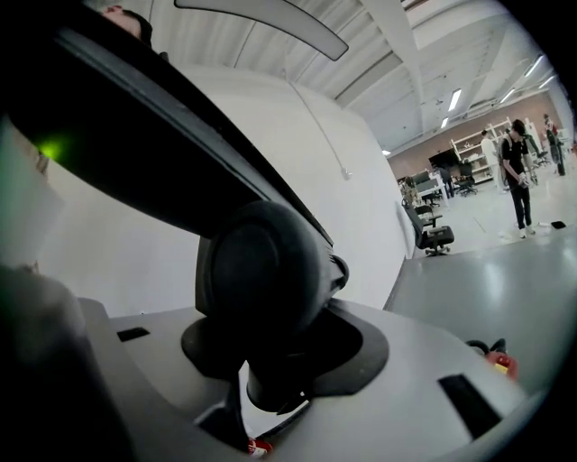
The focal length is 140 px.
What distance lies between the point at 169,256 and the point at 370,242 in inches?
50.36

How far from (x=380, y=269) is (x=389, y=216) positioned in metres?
0.77

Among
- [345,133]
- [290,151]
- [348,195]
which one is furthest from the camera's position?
[345,133]

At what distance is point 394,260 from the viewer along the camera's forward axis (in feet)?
4.24

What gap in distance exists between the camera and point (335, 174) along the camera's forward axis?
975 millimetres

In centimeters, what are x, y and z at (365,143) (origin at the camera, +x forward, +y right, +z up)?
(161.4, 110.7, 126.0)

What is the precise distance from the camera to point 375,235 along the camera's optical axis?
112.9 centimetres

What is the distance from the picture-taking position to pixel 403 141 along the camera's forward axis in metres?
3.83

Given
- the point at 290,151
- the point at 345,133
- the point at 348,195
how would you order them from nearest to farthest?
the point at 290,151
the point at 348,195
the point at 345,133

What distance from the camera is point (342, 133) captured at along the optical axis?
1247 millimetres

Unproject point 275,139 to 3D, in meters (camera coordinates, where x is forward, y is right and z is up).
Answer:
(0.736, -0.083, 0.553)

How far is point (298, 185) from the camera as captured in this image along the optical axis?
2.468 ft

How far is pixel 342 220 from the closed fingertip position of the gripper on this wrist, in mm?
876

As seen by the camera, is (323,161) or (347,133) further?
(347,133)

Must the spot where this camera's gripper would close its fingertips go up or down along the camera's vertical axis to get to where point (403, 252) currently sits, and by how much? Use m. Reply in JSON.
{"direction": "down", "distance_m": 0.253}

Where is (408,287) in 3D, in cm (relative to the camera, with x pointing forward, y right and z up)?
(113.7, 131.7, -63.2)

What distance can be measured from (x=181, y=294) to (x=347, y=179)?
1.27 meters

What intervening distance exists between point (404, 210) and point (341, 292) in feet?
7.20

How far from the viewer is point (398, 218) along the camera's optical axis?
1627 mm

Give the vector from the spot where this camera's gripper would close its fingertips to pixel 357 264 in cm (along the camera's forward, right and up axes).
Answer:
(79.0, 49.7, -19.7)

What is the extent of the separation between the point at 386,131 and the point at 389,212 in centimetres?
338.7

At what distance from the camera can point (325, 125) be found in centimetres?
110.5

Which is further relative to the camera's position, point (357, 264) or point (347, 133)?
point (347, 133)

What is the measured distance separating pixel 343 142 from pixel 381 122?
2.69 metres

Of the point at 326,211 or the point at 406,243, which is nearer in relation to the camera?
the point at 326,211

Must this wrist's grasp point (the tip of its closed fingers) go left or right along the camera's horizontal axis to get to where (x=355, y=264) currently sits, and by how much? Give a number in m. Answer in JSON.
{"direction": "right", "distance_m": 0.476}

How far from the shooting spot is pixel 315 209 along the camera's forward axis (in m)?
0.78
